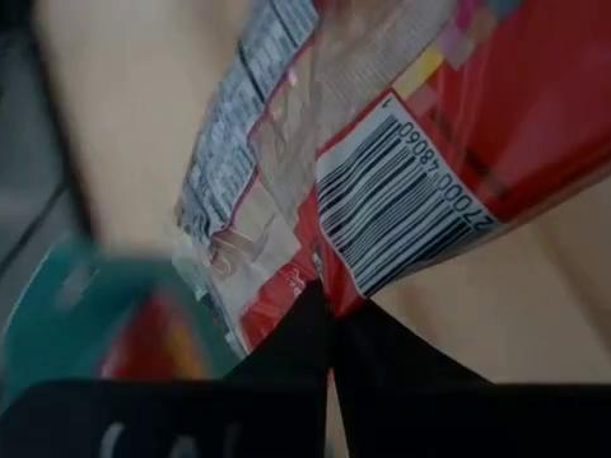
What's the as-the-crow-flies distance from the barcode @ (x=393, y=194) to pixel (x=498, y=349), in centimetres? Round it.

roughly 16 centimetres

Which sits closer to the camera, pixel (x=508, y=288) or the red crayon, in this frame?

There isn't a red crayon in this view.

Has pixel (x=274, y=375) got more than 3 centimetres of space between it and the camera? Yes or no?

yes

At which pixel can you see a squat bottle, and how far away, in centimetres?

I can't spot any squat bottle.

